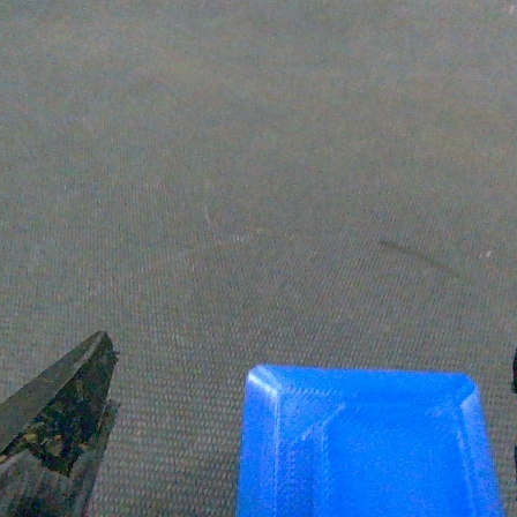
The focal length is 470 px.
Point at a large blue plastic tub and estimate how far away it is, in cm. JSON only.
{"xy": [343, 442], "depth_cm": 8.0}
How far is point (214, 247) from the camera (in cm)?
19.5
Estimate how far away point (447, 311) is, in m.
0.179
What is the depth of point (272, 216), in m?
0.206
